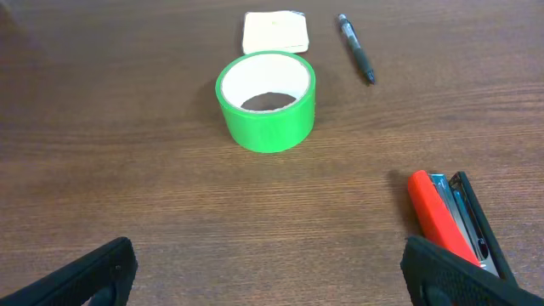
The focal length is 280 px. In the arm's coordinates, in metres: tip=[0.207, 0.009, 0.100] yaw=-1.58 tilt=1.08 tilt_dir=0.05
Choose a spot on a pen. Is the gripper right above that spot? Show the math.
Pen: pixel (363, 64)
Going straight down, the gripper lands at: (288, 300)
Error right in the image ≈ 0.090 m
Error up in the image ≈ 0.237 m
Image right, in the arm's axes = (cos(yaw), sin(yaw)) = (cos(-1.58), sin(-1.58)) = (-0.009, -1.000)
Image up, in the arm's axes = (-sin(yaw), cos(yaw)) = (1.000, -0.009)
Move = error right × image right + error up × image up = 0.090 × (-0.009, -1.000) + 0.237 × (1.000, -0.009) = (0.236, -0.092) m
Target = tip + move = (0.207, 0.009) + (0.236, -0.092) = (0.443, -0.083) m
Length of the move = √(0.236² + (-0.092)²) = 0.253 m
Lined up (within 0.02 m)? 0.253 ≥ 0.02, so no
